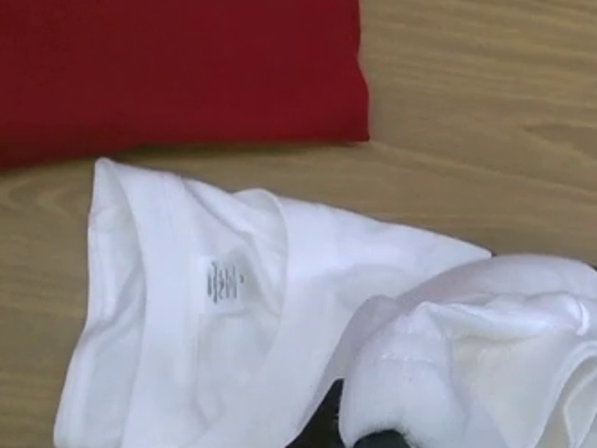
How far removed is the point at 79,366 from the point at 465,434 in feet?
0.787

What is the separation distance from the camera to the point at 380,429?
110 mm

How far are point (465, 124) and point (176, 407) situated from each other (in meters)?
0.211

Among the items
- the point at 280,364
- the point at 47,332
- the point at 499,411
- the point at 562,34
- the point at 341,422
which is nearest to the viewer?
the point at 341,422

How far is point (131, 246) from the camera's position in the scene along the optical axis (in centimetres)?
34.5

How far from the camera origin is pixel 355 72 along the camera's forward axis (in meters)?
0.359

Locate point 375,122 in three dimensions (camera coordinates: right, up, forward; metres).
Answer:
(0.042, 0.054, 0.384)

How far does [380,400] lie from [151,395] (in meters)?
0.225

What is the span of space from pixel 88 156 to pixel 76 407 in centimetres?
12.8

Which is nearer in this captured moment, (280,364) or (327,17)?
(280,364)

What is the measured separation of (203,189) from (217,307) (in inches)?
2.29

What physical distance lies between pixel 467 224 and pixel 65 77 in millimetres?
213

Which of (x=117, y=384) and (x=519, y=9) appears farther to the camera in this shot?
(x=519, y=9)

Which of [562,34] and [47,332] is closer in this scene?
[47,332]

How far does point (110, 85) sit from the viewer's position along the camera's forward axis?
1.185 feet

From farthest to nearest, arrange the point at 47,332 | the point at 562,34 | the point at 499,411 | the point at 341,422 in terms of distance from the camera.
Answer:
the point at 562,34, the point at 47,332, the point at 499,411, the point at 341,422

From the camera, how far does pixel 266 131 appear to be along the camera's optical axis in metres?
0.360

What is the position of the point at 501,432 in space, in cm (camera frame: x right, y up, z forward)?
(4.2, -4.3, 13.9)

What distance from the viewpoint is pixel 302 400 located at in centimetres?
32.1

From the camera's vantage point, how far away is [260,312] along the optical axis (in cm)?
33.2

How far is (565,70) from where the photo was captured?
39.0 centimetres

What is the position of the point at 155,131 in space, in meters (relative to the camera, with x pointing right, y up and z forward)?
(-0.068, 0.043, 0.357)

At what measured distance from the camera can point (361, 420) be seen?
0.113 meters
